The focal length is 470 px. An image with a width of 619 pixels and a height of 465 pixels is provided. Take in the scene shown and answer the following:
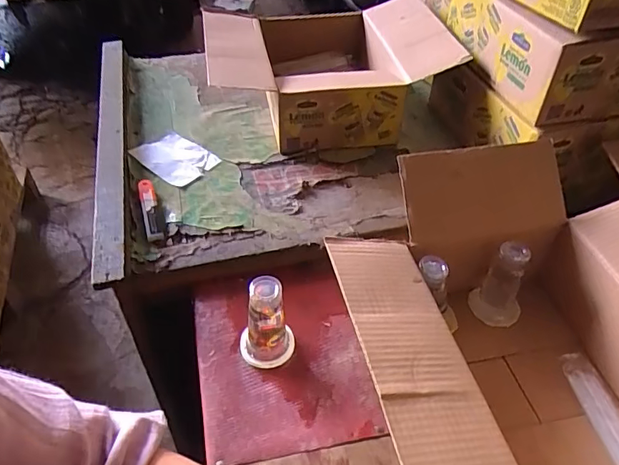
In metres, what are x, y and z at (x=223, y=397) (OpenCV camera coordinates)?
(-0.108, 0.206, 0.591)

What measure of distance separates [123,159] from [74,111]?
174.9 cm

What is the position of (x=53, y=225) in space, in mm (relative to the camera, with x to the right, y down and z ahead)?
(-927, -25, 1711)

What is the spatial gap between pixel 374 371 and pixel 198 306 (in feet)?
1.074

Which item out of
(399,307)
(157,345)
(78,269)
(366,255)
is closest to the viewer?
(399,307)

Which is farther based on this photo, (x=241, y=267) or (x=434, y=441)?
(x=241, y=267)

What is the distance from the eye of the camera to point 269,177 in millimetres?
850

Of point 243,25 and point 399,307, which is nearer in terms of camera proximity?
point 399,307

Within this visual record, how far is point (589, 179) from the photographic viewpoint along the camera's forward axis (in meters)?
0.859

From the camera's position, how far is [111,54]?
1063 millimetres

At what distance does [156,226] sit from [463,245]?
0.470m

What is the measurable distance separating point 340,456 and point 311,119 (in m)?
0.559

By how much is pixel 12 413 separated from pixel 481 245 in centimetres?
58.8

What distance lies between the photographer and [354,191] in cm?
83.6

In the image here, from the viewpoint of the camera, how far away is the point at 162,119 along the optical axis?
96.9 cm

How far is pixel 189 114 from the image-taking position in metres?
0.981

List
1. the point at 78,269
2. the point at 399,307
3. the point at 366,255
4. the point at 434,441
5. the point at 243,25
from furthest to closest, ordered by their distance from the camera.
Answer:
the point at 78,269 > the point at 243,25 > the point at 366,255 > the point at 399,307 > the point at 434,441

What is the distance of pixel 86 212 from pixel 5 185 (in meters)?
0.291

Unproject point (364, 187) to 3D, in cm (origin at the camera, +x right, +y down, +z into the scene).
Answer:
(9.9, -8.0, 84.1)

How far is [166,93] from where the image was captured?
102.4cm

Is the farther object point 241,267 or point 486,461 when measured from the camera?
point 241,267

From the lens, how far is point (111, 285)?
0.646m

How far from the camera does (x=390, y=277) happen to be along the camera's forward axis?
0.554 meters
